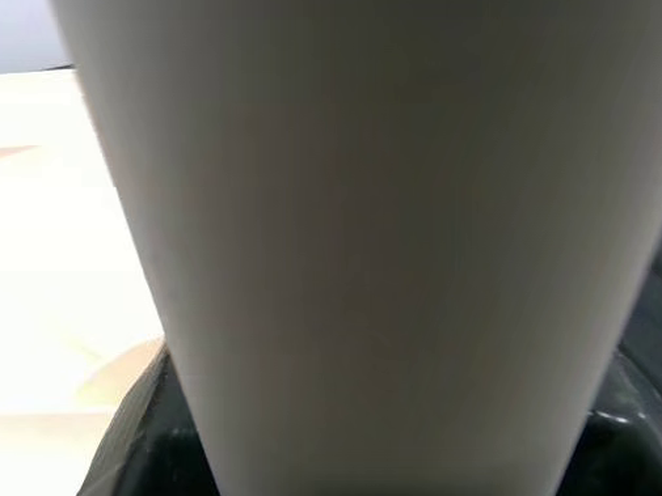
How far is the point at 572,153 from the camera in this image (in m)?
0.04

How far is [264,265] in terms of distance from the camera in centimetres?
4.7

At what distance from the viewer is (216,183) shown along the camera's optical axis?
4.5 cm

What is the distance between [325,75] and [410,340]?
0.03 metres

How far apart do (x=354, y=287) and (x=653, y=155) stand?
30mm

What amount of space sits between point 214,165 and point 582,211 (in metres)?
0.03

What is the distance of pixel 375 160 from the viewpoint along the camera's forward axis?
1.61 inches

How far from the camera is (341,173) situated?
0.136 ft

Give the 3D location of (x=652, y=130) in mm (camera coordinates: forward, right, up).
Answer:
(46, 27, 10)

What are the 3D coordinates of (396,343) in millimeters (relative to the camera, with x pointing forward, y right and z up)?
(51, 6, -9)

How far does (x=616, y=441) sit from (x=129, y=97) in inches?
2.45

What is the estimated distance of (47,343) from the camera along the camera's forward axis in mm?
184

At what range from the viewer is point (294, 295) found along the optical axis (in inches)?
1.91

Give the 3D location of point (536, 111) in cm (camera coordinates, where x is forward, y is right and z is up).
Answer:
(4.0, 1.5, 1.0)

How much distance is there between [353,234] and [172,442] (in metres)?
0.03

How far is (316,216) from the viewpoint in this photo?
4.4 centimetres

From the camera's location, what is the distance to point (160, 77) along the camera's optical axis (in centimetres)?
4.2

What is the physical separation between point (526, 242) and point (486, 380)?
0.02 meters
